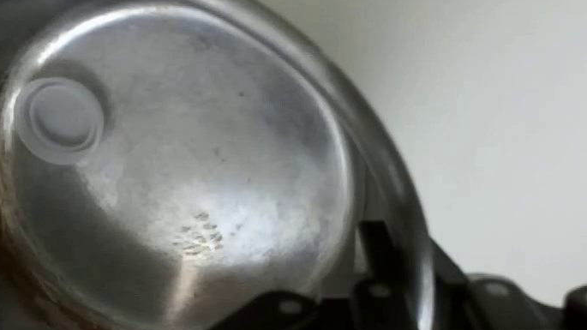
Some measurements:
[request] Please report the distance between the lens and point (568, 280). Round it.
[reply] About 0.26 m.
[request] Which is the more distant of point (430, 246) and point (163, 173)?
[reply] Point (163, 173).
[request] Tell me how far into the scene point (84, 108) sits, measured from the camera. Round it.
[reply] About 0.21 m.
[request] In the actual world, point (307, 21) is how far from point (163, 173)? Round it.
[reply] About 0.07 m.
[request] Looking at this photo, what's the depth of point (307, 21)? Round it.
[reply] About 0.23 m.
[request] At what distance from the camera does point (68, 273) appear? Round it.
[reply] About 0.23 m.
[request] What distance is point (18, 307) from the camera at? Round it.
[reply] About 0.22 m.
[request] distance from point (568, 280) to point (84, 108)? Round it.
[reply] About 0.20 m.
